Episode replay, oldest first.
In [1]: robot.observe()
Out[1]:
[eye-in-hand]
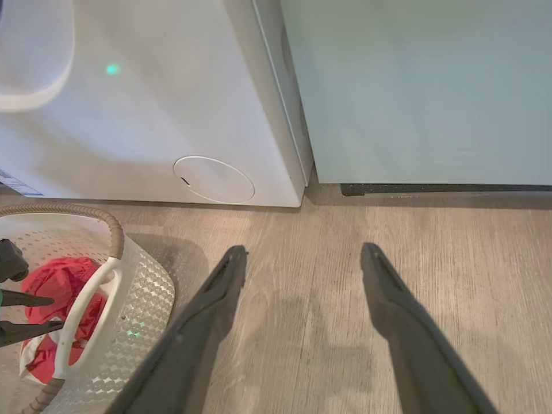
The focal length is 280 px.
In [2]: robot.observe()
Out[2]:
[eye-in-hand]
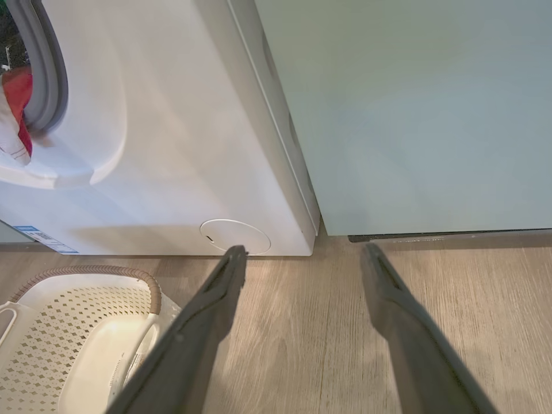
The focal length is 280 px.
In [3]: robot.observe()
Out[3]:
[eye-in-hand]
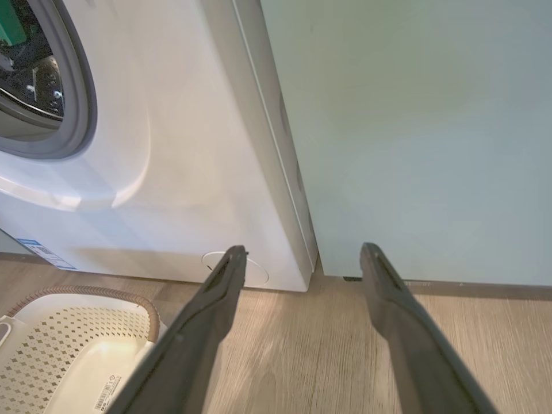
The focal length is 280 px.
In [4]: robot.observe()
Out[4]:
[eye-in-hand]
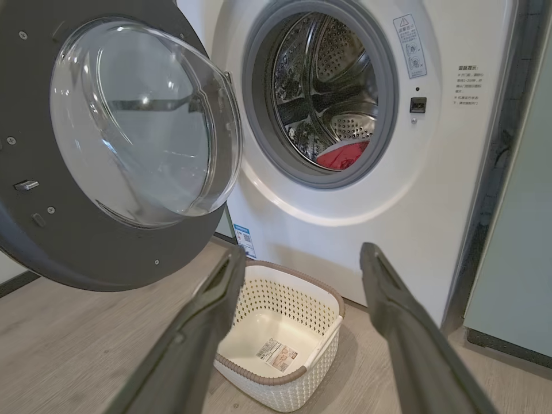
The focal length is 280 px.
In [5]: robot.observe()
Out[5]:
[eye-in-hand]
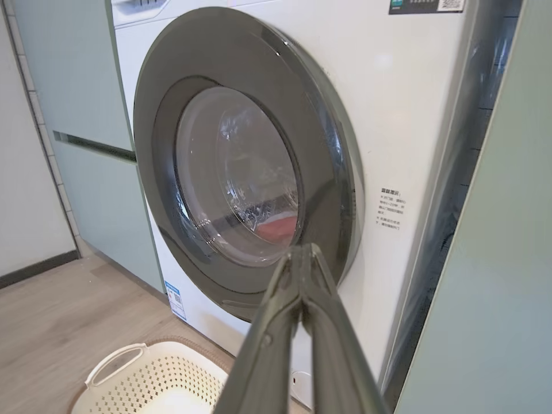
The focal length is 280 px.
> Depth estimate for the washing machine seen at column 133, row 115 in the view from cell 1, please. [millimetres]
Looks like 314 millimeters.
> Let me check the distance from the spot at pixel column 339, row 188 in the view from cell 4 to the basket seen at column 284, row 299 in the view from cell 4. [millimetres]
Somewhere around 303 millimeters.
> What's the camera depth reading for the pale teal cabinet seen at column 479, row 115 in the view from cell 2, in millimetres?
Depth: 216 millimeters.
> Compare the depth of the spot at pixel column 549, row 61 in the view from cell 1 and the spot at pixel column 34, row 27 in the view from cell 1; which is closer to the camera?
The closer one is the spot at pixel column 549, row 61 in the view from cell 1.
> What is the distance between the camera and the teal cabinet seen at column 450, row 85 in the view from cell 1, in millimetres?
I'd say 207 millimeters.
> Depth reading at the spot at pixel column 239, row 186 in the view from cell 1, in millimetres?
About 399 millimeters.
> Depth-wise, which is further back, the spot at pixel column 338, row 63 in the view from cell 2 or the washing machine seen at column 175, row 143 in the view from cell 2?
It would be the washing machine seen at column 175, row 143 in the view from cell 2.
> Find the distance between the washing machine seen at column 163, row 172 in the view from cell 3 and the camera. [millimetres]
I'd estimate 326 millimeters.
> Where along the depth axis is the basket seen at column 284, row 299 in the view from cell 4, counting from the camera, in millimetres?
680 millimeters.
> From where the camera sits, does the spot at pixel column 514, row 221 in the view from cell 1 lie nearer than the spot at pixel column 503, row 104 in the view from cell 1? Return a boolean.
False
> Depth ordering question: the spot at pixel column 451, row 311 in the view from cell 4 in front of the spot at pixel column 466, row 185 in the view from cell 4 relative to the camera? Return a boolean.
False
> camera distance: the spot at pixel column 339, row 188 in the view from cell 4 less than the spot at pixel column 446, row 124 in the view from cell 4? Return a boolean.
False
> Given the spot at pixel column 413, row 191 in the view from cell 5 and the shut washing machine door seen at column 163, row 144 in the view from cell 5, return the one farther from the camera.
The shut washing machine door seen at column 163, row 144 in the view from cell 5, I'd say.
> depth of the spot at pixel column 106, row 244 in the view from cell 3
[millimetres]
Around 516 millimeters.
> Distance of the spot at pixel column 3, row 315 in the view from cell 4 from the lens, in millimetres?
About 895 millimeters.
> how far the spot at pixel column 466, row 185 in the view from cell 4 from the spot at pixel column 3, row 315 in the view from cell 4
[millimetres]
It's about 1291 millimeters.
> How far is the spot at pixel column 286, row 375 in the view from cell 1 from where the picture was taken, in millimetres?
Close to 330 millimeters.
